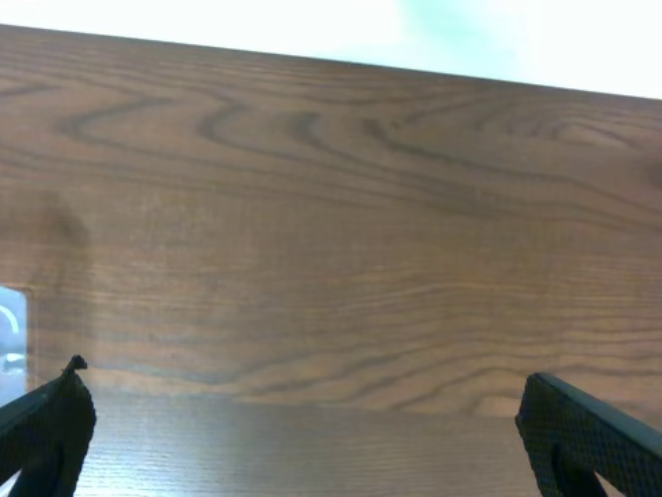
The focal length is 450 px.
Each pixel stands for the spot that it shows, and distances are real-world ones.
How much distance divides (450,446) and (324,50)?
1.342 ft

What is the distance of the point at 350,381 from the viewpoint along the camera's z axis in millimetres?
416

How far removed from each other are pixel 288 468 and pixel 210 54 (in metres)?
0.415

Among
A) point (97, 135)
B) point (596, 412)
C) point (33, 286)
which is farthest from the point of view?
point (97, 135)

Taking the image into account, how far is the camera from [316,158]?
0.457m

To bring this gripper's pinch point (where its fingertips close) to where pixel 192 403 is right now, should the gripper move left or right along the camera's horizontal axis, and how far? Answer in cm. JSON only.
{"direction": "left", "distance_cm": 11.8}

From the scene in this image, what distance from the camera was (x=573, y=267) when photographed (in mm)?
472

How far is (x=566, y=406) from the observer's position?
8.3cm

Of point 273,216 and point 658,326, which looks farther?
point 658,326

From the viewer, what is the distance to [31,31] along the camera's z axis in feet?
1.445

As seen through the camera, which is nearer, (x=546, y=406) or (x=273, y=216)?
(x=546, y=406)

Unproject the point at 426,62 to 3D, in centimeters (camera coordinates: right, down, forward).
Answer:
(10.1, -19.7, 48.1)

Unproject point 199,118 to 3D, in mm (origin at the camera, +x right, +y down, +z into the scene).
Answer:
(-135, -133, 448)

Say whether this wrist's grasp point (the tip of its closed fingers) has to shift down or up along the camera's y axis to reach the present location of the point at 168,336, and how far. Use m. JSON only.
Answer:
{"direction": "down", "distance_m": 0.046}

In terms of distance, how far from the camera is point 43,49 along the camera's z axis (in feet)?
1.439

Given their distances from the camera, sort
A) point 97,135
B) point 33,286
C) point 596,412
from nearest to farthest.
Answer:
point 596,412, point 33,286, point 97,135

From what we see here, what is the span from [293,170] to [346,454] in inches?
10.74

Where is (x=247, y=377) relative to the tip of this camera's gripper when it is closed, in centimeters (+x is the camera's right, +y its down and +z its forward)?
(-7.0, 8.3, 30.9)

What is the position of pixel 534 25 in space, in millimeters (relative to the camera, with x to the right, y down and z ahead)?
(186, -204, 419)

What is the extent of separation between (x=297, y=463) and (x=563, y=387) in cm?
35.6

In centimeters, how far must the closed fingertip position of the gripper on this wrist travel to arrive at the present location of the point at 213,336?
33.1

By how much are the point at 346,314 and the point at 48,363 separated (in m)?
0.273

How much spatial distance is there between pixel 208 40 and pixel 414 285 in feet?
1.078

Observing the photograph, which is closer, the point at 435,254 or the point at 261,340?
the point at 261,340

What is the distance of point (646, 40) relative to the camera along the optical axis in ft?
1.433

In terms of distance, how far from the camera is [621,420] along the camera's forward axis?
75mm

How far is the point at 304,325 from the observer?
1.380 feet
